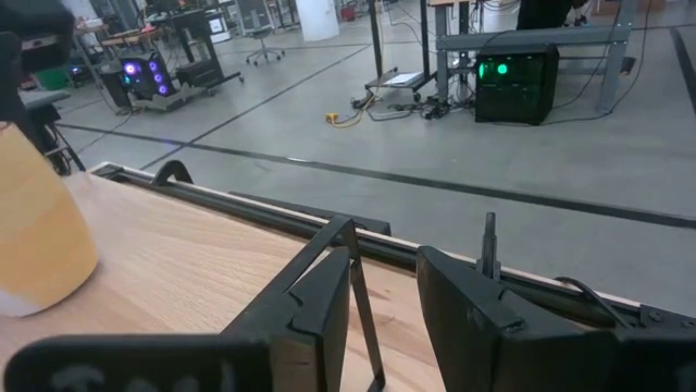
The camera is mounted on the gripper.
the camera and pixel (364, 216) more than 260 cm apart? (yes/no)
No
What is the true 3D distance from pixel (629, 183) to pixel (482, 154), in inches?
29.7
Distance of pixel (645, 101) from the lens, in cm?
239.3
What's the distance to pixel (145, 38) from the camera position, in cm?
411.1
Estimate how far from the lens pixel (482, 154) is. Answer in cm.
219.4
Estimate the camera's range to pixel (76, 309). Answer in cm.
22.7
